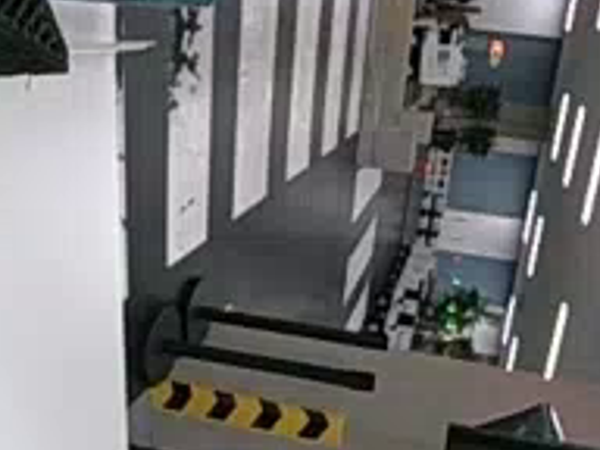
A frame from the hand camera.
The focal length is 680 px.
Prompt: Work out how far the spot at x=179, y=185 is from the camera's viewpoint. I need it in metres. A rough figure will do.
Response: Around 2.74 metres.

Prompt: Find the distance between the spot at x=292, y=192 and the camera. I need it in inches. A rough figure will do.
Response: Roughly 178 inches from the viewpoint.

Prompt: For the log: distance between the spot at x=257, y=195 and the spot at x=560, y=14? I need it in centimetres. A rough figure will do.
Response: Best guess: 1217 centimetres.

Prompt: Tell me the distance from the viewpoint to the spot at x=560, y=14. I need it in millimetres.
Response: I'd say 13828 millimetres.

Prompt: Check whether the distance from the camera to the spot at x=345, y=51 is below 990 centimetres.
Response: Yes.

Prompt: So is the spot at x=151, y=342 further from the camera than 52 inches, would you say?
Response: Yes.

